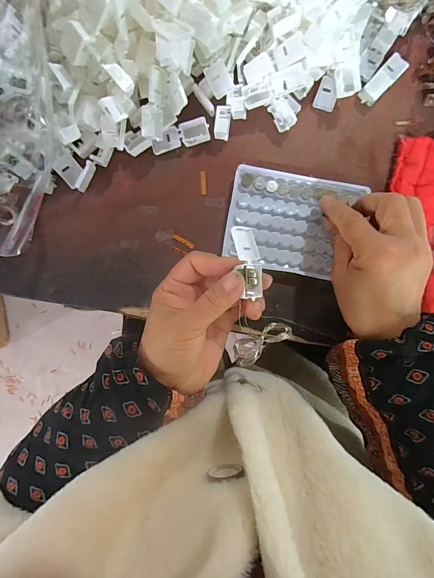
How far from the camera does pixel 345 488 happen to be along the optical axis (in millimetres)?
196

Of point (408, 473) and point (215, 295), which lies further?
point (408, 473)

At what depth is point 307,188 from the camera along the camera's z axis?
0.307 meters

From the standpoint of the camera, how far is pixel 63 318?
1.019 m

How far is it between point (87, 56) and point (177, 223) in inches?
5.75

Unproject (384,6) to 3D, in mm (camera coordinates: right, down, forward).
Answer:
(153, -259, 294)

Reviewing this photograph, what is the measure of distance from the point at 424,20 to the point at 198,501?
1.485 ft

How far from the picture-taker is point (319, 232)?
31.1 cm

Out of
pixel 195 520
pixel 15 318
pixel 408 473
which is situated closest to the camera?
pixel 195 520

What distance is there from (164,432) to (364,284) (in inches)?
7.55

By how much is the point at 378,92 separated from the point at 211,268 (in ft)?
0.783

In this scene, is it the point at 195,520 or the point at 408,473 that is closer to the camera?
the point at 195,520

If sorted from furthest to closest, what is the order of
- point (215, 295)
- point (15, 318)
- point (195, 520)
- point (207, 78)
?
point (15, 318) > point (207, 78) > point (215, 295) > point (195, 520)

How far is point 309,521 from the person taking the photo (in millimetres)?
182

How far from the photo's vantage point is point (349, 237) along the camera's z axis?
25.8cm

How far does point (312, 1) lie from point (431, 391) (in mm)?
330

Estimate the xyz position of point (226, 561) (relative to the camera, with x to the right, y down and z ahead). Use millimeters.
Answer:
(4, 118, 139)

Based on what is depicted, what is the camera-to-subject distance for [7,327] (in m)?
1.001

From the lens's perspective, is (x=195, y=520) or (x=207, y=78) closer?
(x=195, y=520)

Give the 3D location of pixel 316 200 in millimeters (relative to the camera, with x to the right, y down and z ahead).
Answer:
(95, -85, 308)

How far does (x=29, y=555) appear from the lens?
6.43 inches

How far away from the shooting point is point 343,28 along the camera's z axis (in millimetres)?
275

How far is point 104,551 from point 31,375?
0.998 m
